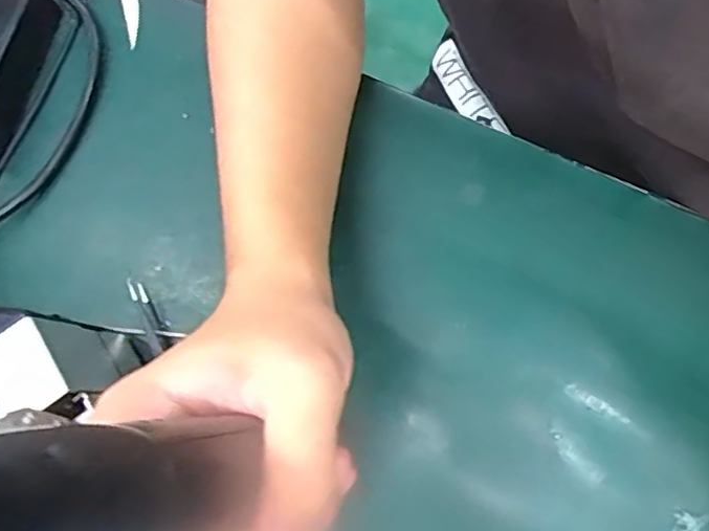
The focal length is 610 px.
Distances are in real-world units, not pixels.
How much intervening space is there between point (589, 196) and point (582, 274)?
4.5 cm

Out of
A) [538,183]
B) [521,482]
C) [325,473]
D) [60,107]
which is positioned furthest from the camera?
[60,107]

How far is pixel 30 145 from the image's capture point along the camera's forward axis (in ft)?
1.279

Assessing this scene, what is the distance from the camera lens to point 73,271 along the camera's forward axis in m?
0.369

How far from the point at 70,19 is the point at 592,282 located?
0.368m

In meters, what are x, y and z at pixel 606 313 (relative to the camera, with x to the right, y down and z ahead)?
(0.136, 0.026, 0.315)

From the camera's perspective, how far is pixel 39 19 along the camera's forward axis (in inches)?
15.59

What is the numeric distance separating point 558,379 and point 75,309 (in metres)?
0.264

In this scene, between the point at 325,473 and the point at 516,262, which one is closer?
the point at 325,473

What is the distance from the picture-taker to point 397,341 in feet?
1.090

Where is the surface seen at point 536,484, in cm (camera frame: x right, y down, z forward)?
(9.1, 10.7, 30.2)

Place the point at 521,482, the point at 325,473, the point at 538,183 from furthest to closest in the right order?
the point at 538,183, the point at 521,482, the point at 325,473

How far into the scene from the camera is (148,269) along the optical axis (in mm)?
363

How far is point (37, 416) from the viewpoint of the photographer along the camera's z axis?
0.864 ft

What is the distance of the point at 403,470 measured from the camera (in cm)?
31.6

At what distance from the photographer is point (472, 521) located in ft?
0.993

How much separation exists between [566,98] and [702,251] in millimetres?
112

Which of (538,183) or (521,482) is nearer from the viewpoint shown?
(521,482)

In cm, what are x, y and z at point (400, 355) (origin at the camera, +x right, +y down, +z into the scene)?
(2.7, 4.7, 33.1)

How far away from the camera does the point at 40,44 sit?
403 millimetres

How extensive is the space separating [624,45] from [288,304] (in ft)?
0.595

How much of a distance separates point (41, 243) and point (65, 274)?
0.024 metres
